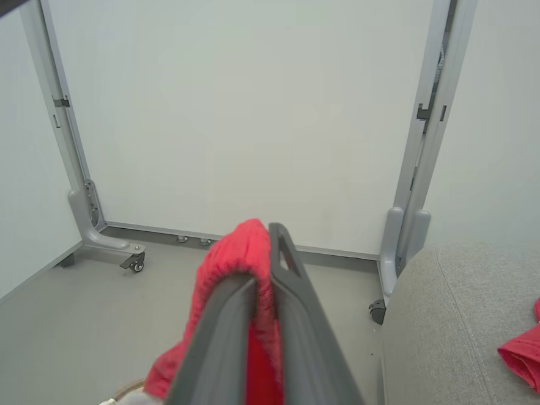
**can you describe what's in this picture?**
a gripper is holding a piece of red cloth above a grey floor, with white panels on wheeled stands around it and a grey upholstered piece of furniture on the right.

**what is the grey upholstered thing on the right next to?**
it's next to the wheeled stands of the white panels.

**Say whether the point at (240, 252) sits closer to the lens than the surface at (173, 52) does.**
yes

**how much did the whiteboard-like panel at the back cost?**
i can't tell its price from the photo.

